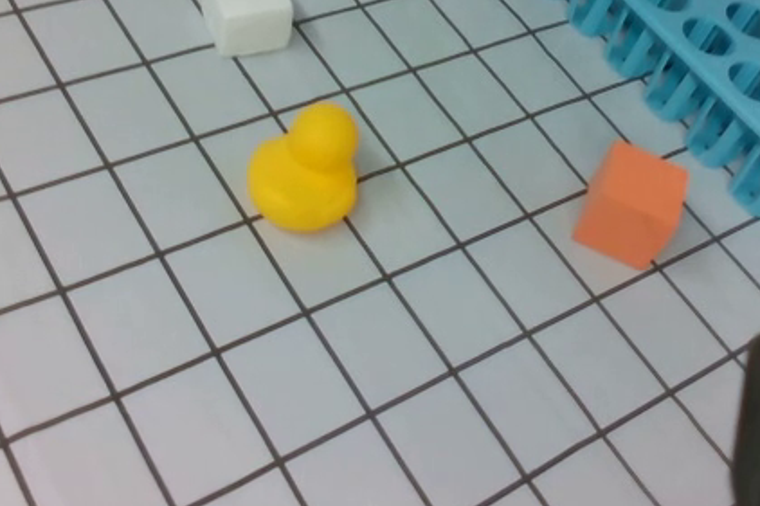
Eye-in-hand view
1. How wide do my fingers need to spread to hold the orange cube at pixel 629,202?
approximately 4.0 cm
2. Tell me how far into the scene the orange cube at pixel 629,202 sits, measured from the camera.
approximately 46.2 cm
